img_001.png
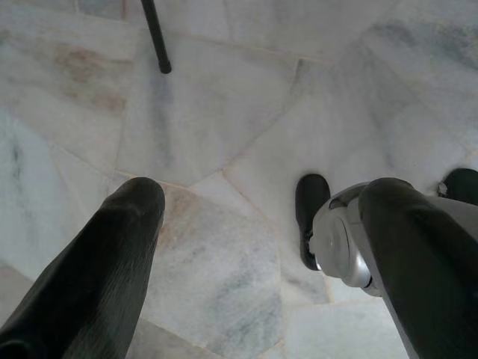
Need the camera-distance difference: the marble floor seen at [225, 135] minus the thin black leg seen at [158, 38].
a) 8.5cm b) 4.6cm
a)
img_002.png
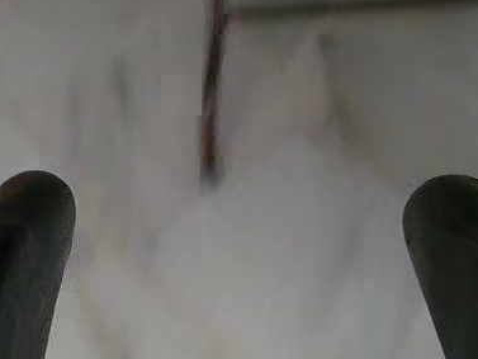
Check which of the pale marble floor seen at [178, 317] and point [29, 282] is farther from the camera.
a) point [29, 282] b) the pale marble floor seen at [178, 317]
b)
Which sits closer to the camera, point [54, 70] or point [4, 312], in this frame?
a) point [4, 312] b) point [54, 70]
a)
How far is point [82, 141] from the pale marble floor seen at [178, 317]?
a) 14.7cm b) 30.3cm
b)
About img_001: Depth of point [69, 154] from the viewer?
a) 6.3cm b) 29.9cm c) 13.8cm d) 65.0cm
d)
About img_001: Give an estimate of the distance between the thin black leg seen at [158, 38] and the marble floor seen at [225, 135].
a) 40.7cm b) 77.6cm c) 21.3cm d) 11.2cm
c)
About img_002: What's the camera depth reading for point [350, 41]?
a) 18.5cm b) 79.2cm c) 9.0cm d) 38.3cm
b)
